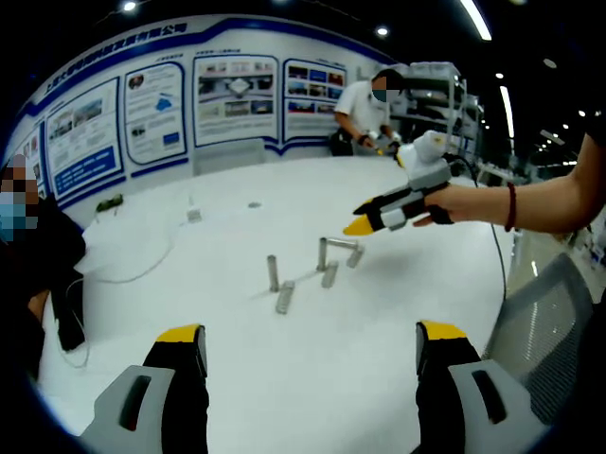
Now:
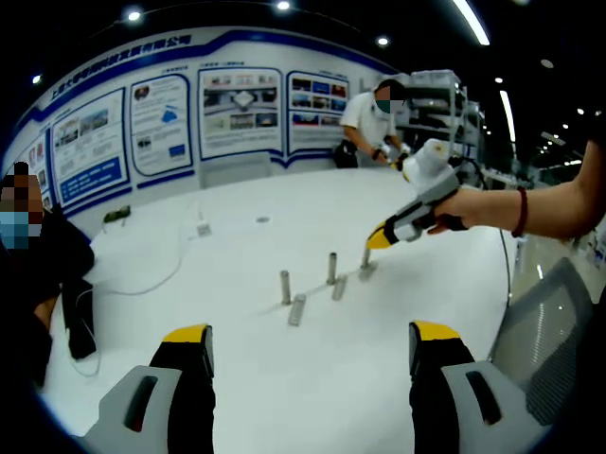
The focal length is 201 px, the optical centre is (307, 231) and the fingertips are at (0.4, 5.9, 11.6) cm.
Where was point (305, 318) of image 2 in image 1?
[293, 306]
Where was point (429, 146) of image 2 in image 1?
[428, 137]
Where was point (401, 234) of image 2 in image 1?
[388, 219]
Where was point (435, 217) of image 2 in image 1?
[424, 206]
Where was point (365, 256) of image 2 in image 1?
[356, 244]
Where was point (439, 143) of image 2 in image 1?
[438, 135]
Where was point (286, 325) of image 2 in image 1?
[274, 313]
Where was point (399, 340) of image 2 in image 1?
[392, 332]
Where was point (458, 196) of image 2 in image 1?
[448, 189]
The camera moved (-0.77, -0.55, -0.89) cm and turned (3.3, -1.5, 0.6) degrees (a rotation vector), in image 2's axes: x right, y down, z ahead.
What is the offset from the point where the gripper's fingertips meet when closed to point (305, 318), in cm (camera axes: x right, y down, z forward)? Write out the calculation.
In image 1: (293, 306)
Lens distortion: small
With the camera's turn undone = (293, 306) rotated by (-3.3, 1.5, -0.6) degrees = (299, 319)
Shift in x = 299 - 305 = -6 px, too small to triangulate
Depth by eye ≈ 26.5 cm
Right of the camera ≈ -0.3 cm
Down from the camera ≈ 12.3 cm
From the fingertips = (right, down, depth) - fingertips = (-0.3, 12.3, 26.5) - (0.4, 5.9, 11.6) = (-0.7, 6.4, 14.9) cm
Between the fingers? no
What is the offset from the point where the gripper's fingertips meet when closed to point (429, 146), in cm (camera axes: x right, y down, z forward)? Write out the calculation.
In image 1: (428, 137)
Lens distortion: too large to triangulate
Depth by eye ≈ 20.1 cm
Right of the camera ≈ 15.3 cm
Down from the camera ≈ -10.7 cm
From the fingertips = (right, down, depth) - fingertips = (15.3, -10.7, 20.1) - (0.4, 5.9, 11.6) = (14.9, -16.6, 8.5) cm
Between the fingers? no
